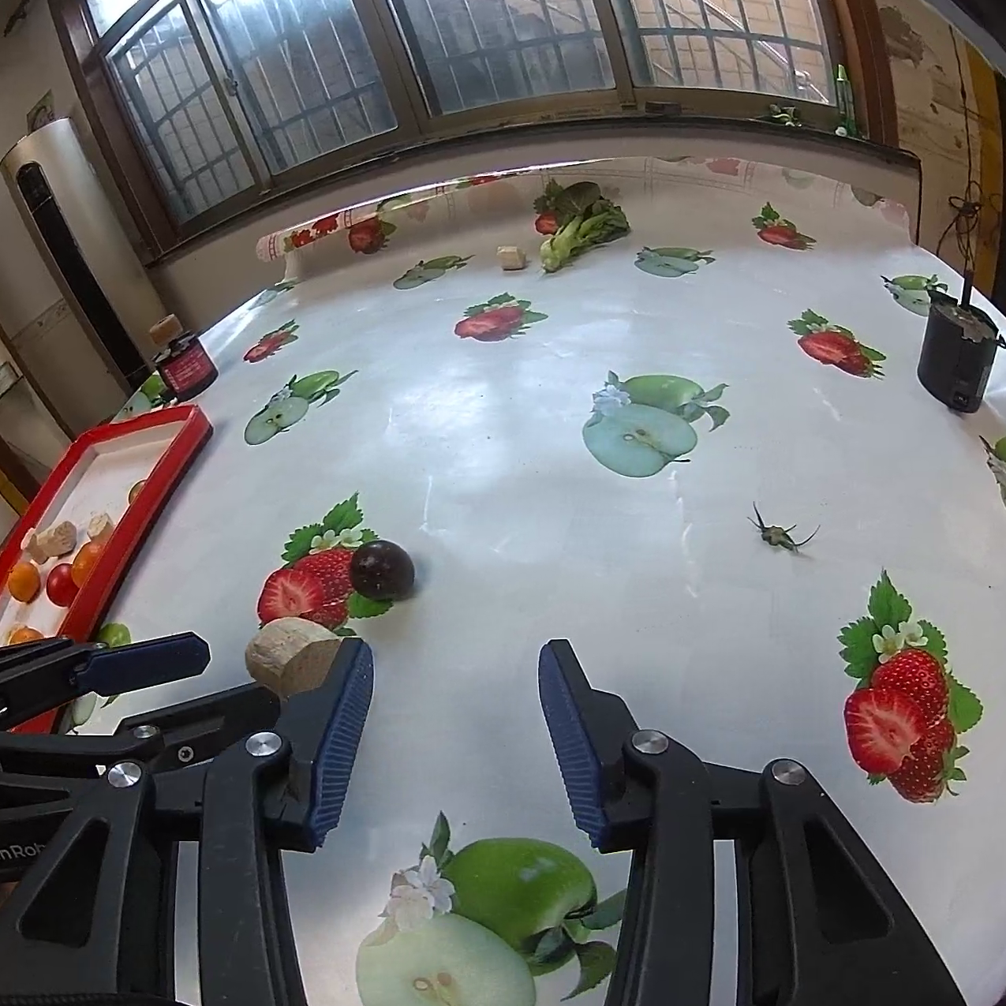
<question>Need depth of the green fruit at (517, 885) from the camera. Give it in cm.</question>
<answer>Approximately 12.4 cm</answer>
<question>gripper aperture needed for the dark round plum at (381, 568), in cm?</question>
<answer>Approximately 2.8 cm</answer>
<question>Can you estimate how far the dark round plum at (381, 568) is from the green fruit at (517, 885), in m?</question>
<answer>Approximately 0.134 m</answer>
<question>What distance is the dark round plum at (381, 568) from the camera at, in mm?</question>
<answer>Approximately 201 mm</answer>
